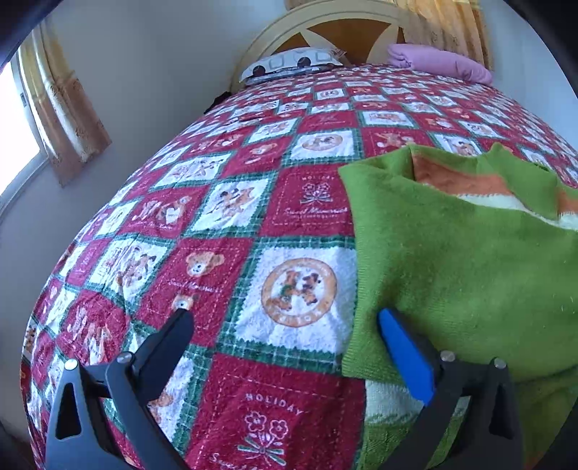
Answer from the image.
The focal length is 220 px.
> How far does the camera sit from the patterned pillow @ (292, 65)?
The depth is 88.5 centimeters.
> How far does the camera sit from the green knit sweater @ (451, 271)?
The depth is 9.6 centimeters.
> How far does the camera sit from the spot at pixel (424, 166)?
The depth is 15.7 centimeters.
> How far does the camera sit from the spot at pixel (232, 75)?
The depth is 123.8 centimeters.
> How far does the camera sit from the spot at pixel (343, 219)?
The depth is 16.3 centimeters.
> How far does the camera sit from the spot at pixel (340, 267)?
The depth is 13.9 centimeters.
